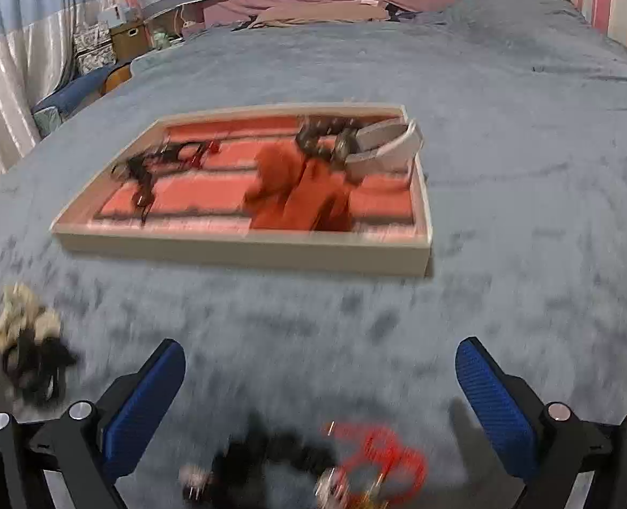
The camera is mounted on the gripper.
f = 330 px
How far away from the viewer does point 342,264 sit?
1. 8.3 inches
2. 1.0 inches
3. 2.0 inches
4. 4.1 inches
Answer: 1. 8.3 inches
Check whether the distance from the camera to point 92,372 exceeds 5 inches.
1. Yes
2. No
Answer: 1. Yes
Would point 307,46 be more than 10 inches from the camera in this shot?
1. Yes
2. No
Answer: 1. Yes
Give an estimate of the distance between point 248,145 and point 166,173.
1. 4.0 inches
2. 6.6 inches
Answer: 1. 4.0 inches
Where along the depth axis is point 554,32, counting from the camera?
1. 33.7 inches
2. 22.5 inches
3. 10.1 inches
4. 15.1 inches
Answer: 2. 22.5 inches
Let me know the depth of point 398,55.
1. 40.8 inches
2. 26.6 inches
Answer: 2. 26.6 inches
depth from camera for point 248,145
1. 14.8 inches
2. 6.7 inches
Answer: 1. 14.8 inches
